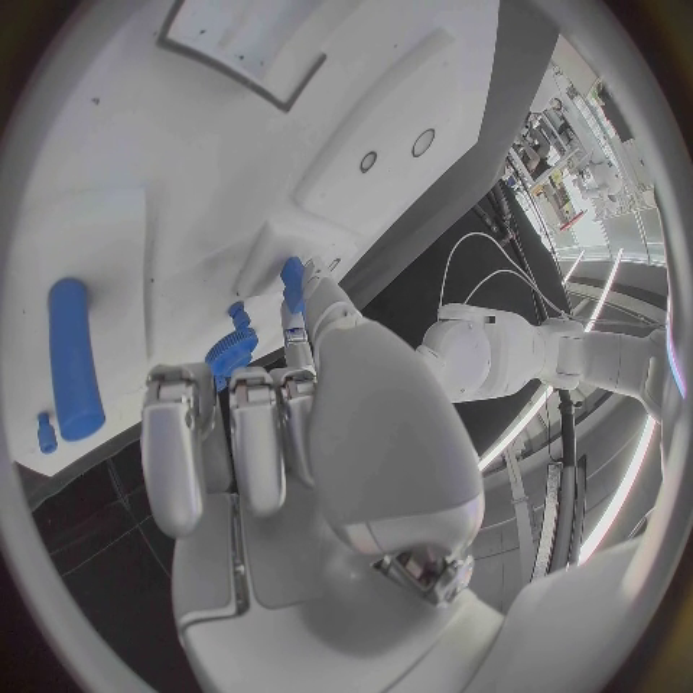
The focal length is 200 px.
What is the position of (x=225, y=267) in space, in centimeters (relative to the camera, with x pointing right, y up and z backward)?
(-6.8, 3.8, -10.2)

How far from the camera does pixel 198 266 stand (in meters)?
0.084

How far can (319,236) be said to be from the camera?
14.0cm

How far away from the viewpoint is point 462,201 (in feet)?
1.102

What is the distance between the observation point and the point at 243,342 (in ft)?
0.606

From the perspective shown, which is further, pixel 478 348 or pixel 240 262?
pixel 478 348

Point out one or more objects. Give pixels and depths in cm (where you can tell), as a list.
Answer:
- small blue toothed gear (230, 351): 17.5 cm
- short blue peg (295, 282)
- long blue cylinder (70, 360)

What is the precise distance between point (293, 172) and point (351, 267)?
0.646ft

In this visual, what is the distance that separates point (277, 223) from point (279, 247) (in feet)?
0.060

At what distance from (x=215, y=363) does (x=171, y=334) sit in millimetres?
70

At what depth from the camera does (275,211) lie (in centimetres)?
9.4

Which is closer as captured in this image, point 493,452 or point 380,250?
point 380,250

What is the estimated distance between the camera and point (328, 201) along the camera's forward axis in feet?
0.363

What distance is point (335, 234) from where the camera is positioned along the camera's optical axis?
15.1 cm

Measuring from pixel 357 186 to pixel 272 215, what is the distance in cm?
5.9

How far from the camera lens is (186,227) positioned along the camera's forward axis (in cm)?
6.1

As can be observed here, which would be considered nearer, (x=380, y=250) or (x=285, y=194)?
(x=285, y=194)

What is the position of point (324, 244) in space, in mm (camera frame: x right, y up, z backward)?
(-12, 67, -153)
